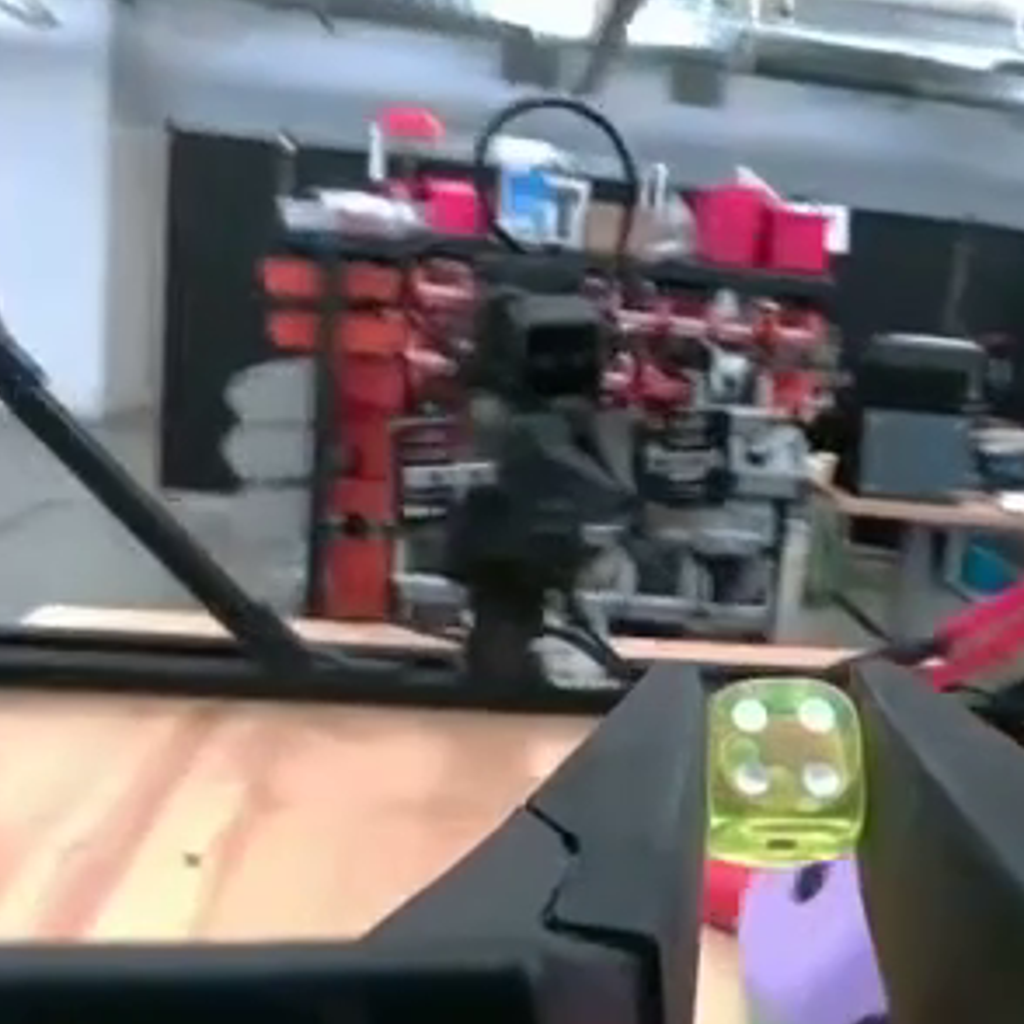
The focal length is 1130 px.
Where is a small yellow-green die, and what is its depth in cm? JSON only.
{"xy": [781, 719], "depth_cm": 10.0}
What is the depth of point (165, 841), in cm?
53.8
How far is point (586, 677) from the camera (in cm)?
76.6
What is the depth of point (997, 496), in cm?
238.3
